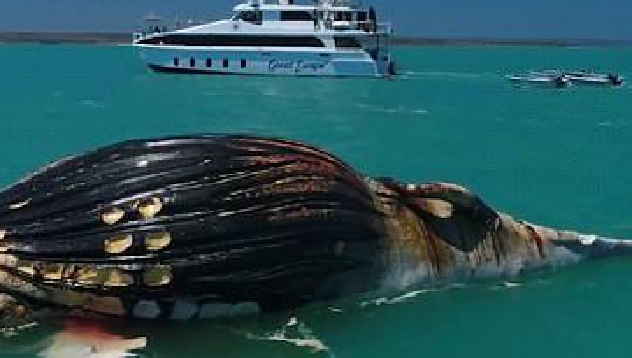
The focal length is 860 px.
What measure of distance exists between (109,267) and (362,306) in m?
4.15

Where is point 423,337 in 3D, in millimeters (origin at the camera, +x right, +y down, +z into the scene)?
(1558, 2313, 12709)

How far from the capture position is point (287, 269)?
12.6m

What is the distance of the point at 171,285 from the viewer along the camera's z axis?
11853 mm

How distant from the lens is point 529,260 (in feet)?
52.3

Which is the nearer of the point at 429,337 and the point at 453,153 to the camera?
the point at 429,337

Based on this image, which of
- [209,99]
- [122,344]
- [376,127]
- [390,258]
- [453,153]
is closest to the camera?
[122,344]

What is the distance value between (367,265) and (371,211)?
2.78 feet

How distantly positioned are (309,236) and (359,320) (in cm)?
160

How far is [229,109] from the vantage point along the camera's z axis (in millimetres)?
55493

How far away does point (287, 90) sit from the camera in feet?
243

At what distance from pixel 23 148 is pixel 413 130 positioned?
1979 centimetres

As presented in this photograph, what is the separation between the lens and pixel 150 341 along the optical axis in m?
11.7

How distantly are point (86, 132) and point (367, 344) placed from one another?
3039 centimetres

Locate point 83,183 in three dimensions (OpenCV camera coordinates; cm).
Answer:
(-341, 6, 1237)

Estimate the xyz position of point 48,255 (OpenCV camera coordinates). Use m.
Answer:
(-3.74, 1.07, 11.74)

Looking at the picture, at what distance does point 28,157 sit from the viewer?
3062cm

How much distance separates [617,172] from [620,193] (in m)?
4.84

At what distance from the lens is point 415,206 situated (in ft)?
47.6

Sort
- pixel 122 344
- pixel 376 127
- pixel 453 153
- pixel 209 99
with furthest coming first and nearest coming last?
pixel 209 99, pixel 376 127, pixel 453 153, pixel 122 344

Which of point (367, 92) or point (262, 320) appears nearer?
point (262, 320)

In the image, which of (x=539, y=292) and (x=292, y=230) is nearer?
(x=292, y=230)

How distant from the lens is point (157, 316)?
12045 millimetres
